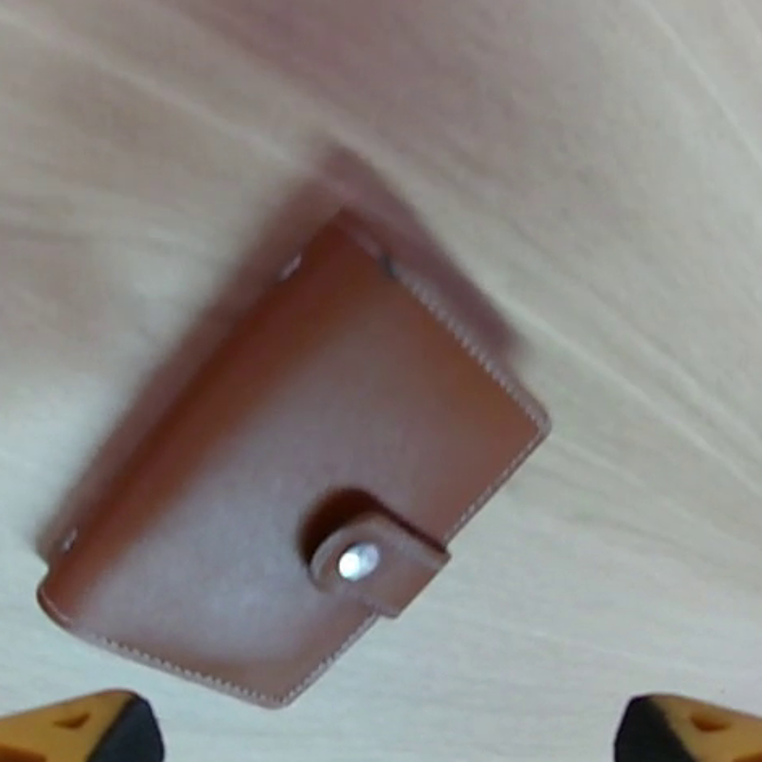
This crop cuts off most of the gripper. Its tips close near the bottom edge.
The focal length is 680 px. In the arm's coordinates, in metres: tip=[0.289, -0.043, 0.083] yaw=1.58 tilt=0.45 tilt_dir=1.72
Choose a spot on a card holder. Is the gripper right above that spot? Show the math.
Card holder: pixel (298, 516)
Where the gripper would land: (268, 531)
Error right in the image ~ 0.007 m
Error up in the image ~ 0.002 m
Image right, in the arm's axes = (cos(yaw), sin(yaw)) = (cos(1.58), sin(1.58)) = (-0.009, 1.000)
Image up, in the arm's axes = (-sin(yaw), cos(yaw)) = (-1.000, -0.009)
Move = error right * image right + error up * image up = 0.007 * (-0.009, 1.000) + 0.002 * (-1.000, -0.009) = (-0.002, 0.007) m
Goal = tip + move = (0.289, -0.043) + (-0.002, 0.007) = (0.287, -0.036) m
Distance to move = sqrt((-0.002)**2 + 0.007**2) = 0.007 m
Lined up (within 0.02 m)? 0.007 < 0.02, so yes
